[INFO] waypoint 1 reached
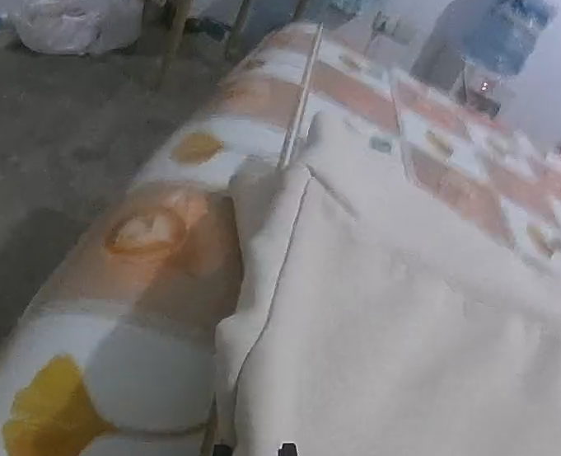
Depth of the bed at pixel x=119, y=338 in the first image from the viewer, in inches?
6.9 in
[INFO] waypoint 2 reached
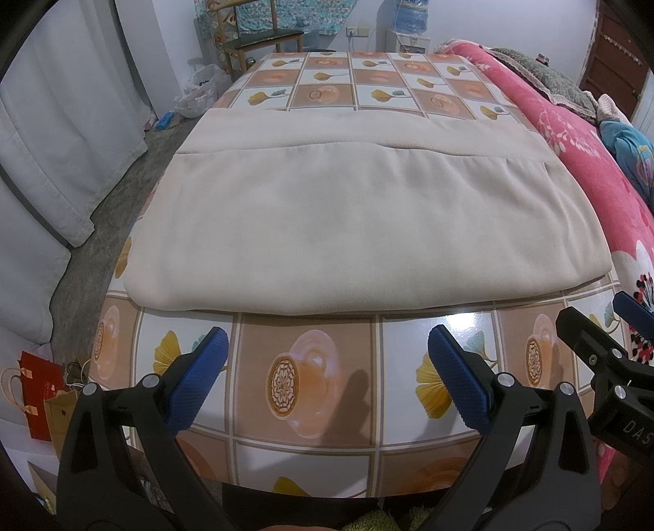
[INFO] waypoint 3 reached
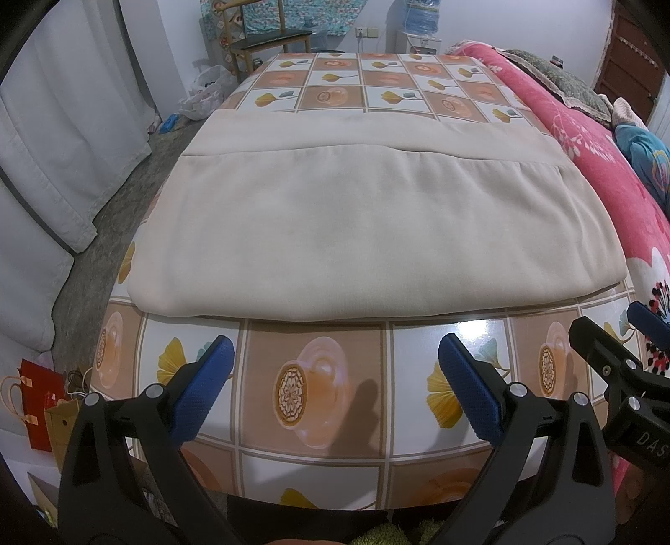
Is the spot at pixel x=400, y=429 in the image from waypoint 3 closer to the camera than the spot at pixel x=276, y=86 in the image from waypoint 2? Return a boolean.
True
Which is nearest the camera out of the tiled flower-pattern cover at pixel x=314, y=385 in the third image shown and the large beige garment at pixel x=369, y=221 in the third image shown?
The tiled flower-pattern cover
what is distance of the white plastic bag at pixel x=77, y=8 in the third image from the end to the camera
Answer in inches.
53.7 in
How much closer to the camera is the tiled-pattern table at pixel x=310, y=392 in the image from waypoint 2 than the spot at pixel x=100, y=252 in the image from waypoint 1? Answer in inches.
2.6 in
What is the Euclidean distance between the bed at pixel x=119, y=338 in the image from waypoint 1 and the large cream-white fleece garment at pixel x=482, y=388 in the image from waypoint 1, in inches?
5.7 in
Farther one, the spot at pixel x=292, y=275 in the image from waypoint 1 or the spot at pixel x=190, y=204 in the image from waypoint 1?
The spot at pixel x=190, y=204 in the image from waypoint 1
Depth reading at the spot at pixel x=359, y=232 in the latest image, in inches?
6.9 in
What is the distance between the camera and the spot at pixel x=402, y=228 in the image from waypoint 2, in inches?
6.8 in
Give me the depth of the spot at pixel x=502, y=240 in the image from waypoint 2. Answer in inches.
6.7 in
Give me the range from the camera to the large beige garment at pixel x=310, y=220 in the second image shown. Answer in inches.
7.1 in
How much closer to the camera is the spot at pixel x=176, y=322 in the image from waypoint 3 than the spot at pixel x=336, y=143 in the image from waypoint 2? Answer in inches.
1.2 in
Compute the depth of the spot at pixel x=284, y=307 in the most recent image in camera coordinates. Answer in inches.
6.2 in
